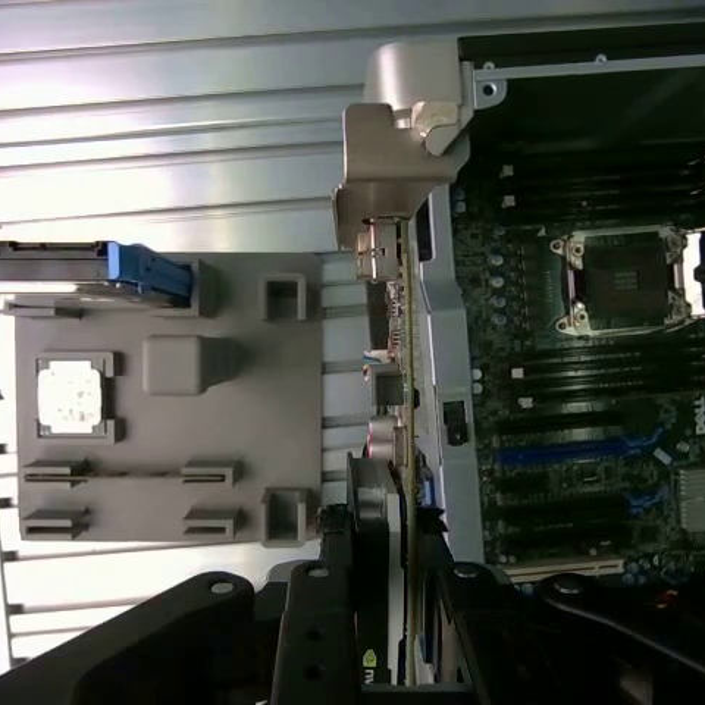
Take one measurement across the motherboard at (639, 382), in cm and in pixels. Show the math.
Physical size ≈ 30.5 cm
Opposite edges: (634, 149), (644, 582)
Apparent size = sqrt((644 - 634)^2 + (582 - 149)^2) = 433 px
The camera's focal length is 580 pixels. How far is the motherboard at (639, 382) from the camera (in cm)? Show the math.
Distance = focal length * physical size / apparent size = 580 * 30.5 / 433 = 40.9 cm
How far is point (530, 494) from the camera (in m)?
0.407
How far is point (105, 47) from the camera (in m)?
0.412
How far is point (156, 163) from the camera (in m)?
0.416
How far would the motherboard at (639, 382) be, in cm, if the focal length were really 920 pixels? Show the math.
Distance = focal length * physical size / apparent size = 920 * 30.5 / 433 = 64.8 cm
